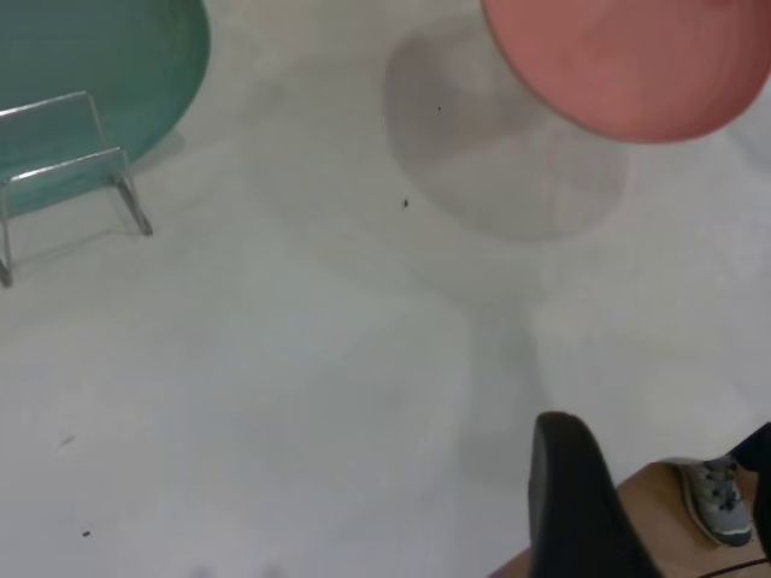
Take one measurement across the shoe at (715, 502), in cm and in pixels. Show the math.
True size ≈ 10.7 cm
Opposite edges: (689, 510), (741, 495)
Apparent size = √((741 − 689)² + (510 − 495)²) = 54 px
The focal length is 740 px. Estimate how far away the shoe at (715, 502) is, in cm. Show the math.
Depth = focal length × true size ÷ apparent size = 740 × 10.7 ÷ 54 = 146.6 cm
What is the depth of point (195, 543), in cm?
40.5
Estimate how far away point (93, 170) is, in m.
0.446
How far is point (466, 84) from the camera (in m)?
0.585
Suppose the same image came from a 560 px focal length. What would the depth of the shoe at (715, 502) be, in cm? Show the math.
Depth = focal length × true size ÷ apparent size = 560 × 10.7 ÷ 54 = 111.0 cm
